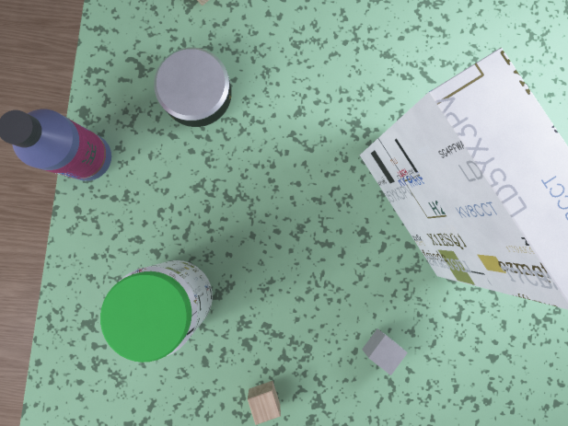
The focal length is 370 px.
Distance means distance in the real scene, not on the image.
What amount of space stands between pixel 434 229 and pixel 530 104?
151 millimetres

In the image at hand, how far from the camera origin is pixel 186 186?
1.449 ft

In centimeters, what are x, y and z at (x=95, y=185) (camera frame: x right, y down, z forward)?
(-22.5, -3.3, 43.8)

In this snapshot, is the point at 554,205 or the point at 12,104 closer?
the point at 554,205

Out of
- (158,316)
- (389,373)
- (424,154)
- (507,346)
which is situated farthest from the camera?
(507,346)

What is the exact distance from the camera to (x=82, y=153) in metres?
0.376

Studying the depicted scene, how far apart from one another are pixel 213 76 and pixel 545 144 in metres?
0.323

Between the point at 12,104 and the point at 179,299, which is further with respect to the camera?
the point at 12,104

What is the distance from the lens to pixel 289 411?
1.411 ft

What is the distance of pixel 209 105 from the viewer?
41.3 centimetres

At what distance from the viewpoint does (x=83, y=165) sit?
389 millimetres

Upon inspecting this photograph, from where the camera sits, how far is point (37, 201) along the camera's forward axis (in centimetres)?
104.5

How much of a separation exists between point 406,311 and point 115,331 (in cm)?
31.6

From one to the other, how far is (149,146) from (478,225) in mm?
360

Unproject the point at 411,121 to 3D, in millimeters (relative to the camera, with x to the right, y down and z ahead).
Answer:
(101, -72, 293)

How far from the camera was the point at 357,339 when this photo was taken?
0.437 m

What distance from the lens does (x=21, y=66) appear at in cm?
106.5

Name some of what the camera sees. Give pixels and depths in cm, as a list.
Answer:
- jar (156, 310): 32.3 cm
- box (484, 184): 25.2 cm
- can (192, 86): 41.3 cm
- bottle (55, 143): 34.3 cm
